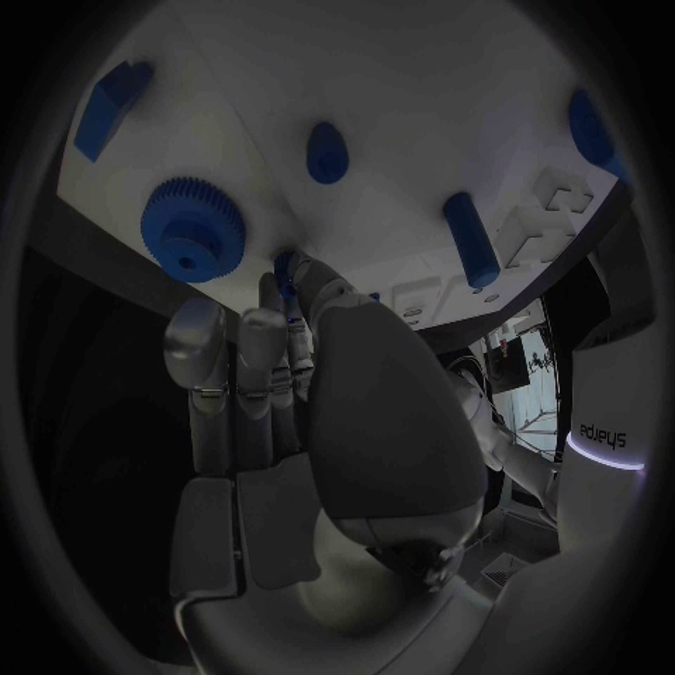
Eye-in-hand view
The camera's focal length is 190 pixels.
Along the camera's viewing axis, the spot at (447,307) is 22.3 cm out.
The z-distance from the camera to the blue gear at (191,227) is 7.0 cm.
The spot at (470,291) lies at roughly 18.6 cm from the camera.
The spot at (183,210) has a depth from the camera of 6.3 cm.
Measured in 3D, the distance from the spot at (470,291) to the blue gear at (191,227) is 25.8 cm.
